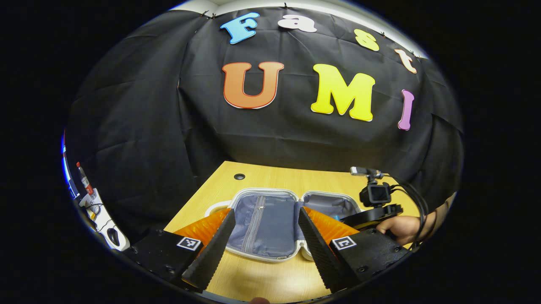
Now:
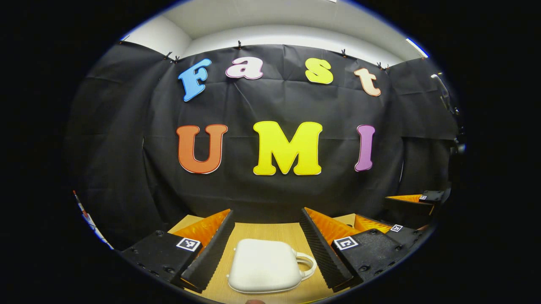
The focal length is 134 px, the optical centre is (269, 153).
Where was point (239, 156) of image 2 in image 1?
[296, 92]
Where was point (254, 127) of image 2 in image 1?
[314, 67]
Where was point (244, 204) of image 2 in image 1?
[295, 143]
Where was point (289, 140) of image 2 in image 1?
[347, 84]
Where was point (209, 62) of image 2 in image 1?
[257, 15]
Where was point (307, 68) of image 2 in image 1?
[356, 35]
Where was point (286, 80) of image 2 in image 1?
[339, 39]
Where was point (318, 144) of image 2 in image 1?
[371, 94]
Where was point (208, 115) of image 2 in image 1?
[260, 54]
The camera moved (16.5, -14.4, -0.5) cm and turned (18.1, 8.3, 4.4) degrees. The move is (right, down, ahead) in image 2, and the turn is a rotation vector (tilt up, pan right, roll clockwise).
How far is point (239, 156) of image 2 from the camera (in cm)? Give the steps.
In image 1: (296, 92)
Lens distortion: too large to triangulate
Estimated depth ≈ 61.2 cm
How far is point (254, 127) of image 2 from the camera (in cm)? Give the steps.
In image 1: (314, 67)
Lens distortion: too large to triangulate
Estimated depth ≈ 60.2 cm
